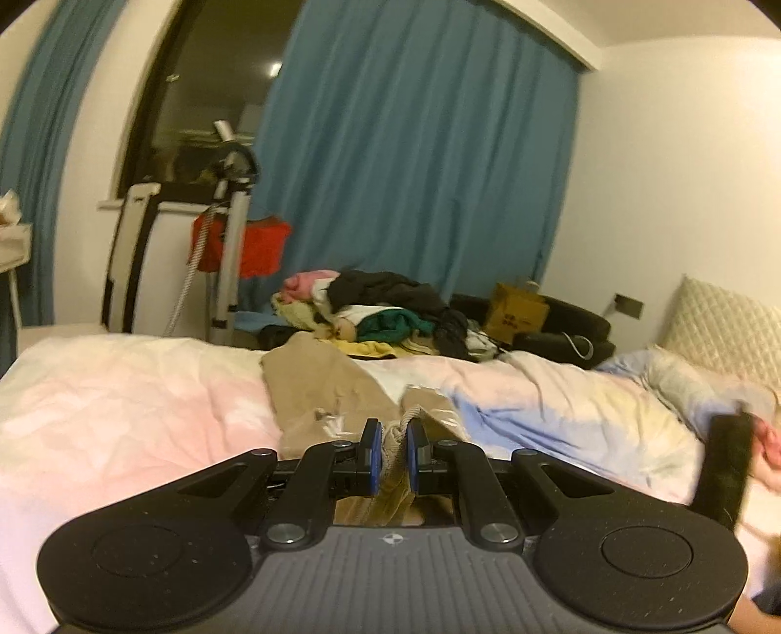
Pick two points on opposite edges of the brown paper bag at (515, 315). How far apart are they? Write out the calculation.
Actual size ≈ 28.7 cm
Opposite edges: (489, 308), (543, 323)
Apparent size = √((543 - 489)² + (323 - 308)²) = 56 px
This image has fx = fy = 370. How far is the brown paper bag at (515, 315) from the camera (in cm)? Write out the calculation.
Distance = focal length · actual size / apparent size = 370 · 28.7 / 56 = 189.6 cm
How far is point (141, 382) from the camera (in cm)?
39.0
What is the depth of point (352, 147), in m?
1.46
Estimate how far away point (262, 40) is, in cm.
125.0
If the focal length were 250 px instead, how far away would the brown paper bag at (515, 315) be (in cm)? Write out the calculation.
Distance = focal length · actual size / apparent size = 250 · 28.7 / 56 = 128.1 cm
